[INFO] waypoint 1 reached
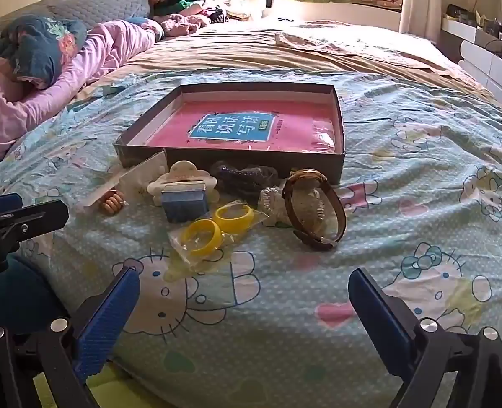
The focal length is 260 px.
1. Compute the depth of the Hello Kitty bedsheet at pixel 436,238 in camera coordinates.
Roughly 20.9 cm.
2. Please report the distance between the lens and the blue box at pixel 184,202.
Roughly 24.0 cm.
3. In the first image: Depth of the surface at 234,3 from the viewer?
That's 191.9 cm.
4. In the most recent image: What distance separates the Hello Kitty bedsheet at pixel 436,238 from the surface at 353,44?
Straight line: 95.5 cm.
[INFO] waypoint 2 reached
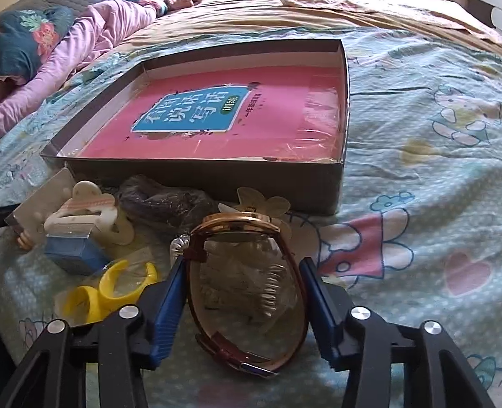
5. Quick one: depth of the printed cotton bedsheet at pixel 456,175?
Depth: 14.0 cm.
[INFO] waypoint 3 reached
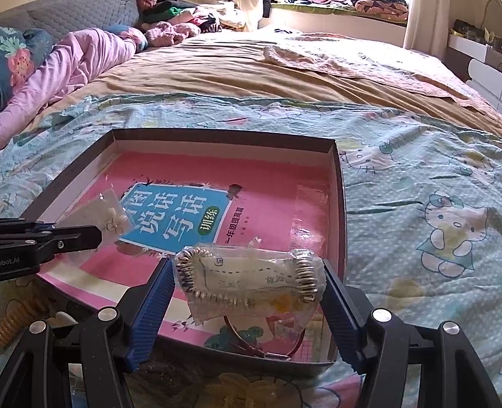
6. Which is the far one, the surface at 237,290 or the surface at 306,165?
My answer is the surface at 306,165.
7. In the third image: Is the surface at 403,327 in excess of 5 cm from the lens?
yep
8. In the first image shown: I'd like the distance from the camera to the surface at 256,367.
Roughly 16.6 cm from the viewpoint.
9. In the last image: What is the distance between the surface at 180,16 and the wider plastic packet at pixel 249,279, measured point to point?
Close to 213.1 cm.
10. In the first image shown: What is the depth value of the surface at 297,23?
I'd say 126.3 cm.
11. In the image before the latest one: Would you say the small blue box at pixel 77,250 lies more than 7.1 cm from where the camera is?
yep
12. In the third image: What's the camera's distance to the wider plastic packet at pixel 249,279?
About 10.0 cm from the camera.
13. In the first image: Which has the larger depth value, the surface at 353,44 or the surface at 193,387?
Looks like the surface at 353,44.
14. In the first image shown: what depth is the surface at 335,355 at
The surface at 335,355 sits about 15.7 cm away.
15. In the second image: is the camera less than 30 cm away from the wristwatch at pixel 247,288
yep
